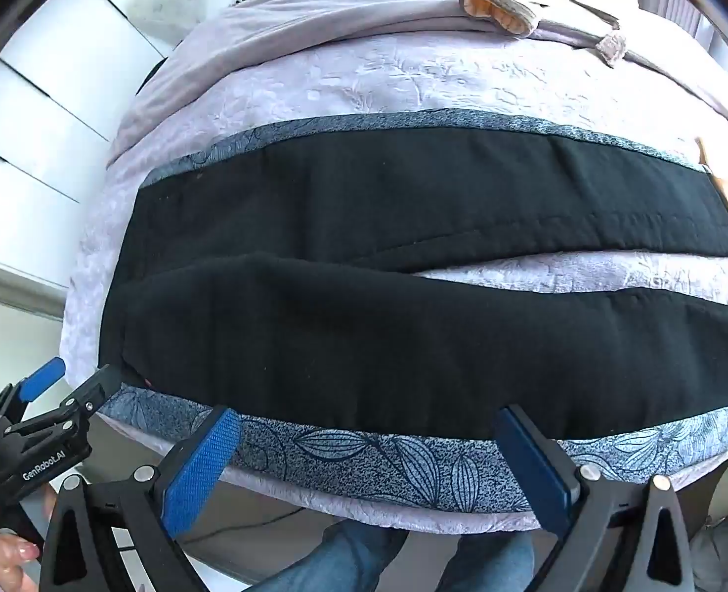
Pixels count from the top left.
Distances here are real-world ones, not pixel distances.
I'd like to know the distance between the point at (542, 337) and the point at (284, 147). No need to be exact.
About 245mm
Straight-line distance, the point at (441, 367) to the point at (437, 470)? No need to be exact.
About 55mm
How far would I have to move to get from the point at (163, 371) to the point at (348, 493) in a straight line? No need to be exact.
About 172mm
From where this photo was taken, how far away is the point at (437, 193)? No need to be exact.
About 198mm
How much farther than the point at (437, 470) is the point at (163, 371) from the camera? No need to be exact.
About 66mm
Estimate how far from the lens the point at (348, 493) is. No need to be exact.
About 143mm
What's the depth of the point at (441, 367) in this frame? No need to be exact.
About 147mm
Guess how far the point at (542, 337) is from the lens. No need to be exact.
About 138mm
